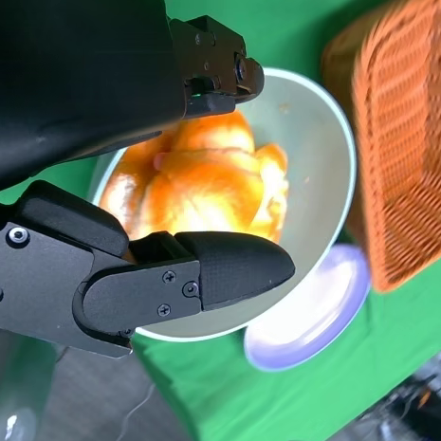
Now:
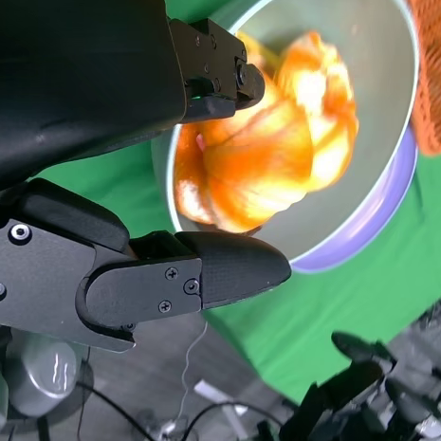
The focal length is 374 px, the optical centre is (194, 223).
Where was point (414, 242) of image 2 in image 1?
[360, 350]
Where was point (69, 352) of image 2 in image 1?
[31, 418]
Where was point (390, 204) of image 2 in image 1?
[344, 318]
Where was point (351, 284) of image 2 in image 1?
[302, 381]
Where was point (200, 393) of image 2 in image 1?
out of view
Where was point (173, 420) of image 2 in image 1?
out of view
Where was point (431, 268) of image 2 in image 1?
[372, 374]
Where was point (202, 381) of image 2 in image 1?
out of view
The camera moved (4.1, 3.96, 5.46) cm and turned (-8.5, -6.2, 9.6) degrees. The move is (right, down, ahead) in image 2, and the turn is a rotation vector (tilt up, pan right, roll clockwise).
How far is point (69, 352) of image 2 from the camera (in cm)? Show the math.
Match in image 1: (31, 418)
Lens distortion: small
Without the rotation = (31, 418) rotated by (8.5, 6.2, -9.6) degrees = (112, 365)
Shift in x = 112 − 69 = 43 px
Pixels from centre = 112 − 194 = -82 px
Depth = (focal length × move right − pixels from centre × move ahead) / shift = (374 × 4.1 − (-82) × 5.46) / 43 = (1533.4 − (-447.72)) / 43 = 1981.12 / 43 = 46.1 cm
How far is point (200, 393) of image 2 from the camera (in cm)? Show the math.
Match in image 1: out of view, so can't triangulate
Estimated depth ≈ 190.3 cm
